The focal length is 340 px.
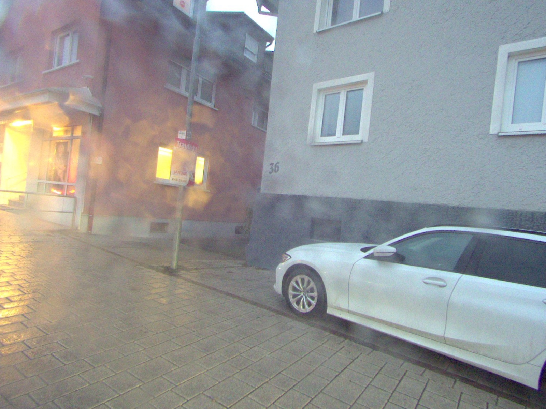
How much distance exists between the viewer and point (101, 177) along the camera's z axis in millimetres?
10044

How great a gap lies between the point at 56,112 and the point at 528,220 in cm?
1076

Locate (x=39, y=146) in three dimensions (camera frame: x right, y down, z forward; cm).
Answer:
(-777, -186, 1136)

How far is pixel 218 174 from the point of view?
550 inches

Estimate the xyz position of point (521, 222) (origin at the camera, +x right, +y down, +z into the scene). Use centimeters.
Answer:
(346, 25, 465)

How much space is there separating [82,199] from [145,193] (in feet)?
6.53

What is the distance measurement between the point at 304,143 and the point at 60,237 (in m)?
6.48

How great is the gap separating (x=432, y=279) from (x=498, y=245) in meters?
0.66

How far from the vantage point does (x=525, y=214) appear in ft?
15.2

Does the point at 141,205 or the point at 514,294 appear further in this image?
the point at 141,205

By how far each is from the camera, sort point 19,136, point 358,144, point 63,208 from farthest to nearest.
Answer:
1. point 19,136
2. point 63,208
3. point 358,144

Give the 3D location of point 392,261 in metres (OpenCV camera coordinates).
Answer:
(1.30, 0.60, 3.64)

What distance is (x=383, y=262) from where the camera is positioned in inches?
148

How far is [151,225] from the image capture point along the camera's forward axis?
37.9 feet

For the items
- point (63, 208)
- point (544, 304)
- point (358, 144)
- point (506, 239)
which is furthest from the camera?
point (63, 208)

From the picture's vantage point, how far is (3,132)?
13498 millimetres

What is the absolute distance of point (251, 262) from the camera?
792 centimetres

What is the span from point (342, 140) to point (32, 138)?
493 inches

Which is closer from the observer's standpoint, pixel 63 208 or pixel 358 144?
pixel 358 144

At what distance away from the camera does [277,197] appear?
760 centimetres

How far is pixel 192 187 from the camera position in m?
6.70

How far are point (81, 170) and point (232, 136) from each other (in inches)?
248

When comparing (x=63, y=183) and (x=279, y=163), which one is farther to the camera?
(x=63, y=183)
